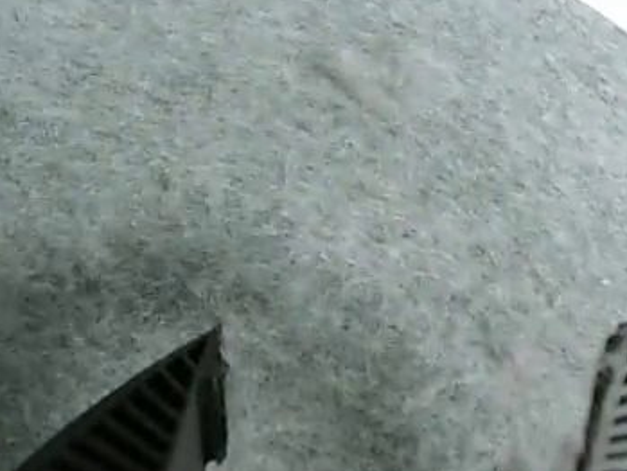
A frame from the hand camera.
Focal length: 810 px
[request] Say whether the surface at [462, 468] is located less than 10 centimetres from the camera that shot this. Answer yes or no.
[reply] no
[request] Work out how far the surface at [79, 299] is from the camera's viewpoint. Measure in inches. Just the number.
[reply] 7.7
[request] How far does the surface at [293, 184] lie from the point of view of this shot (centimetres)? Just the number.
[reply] 25.1
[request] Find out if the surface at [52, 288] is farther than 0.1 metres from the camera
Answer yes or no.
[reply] yes
